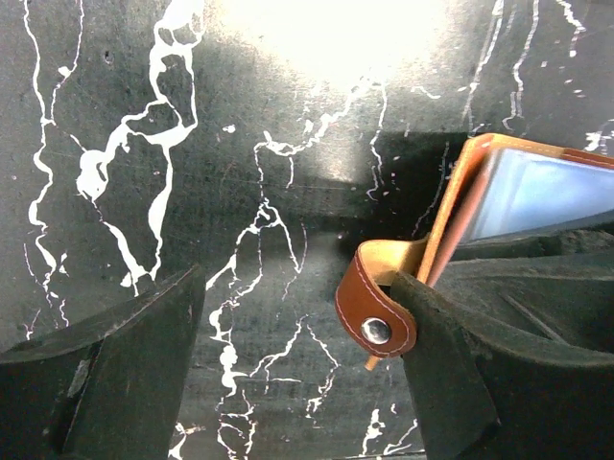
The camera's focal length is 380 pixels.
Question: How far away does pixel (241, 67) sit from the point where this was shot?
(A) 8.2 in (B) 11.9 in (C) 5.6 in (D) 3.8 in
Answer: C

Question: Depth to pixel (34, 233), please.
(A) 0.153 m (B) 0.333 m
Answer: A

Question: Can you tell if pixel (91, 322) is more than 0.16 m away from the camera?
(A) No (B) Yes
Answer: A

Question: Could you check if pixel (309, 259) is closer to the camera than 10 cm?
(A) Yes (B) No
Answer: B

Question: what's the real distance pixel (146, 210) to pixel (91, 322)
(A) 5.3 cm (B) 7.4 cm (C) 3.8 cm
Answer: B

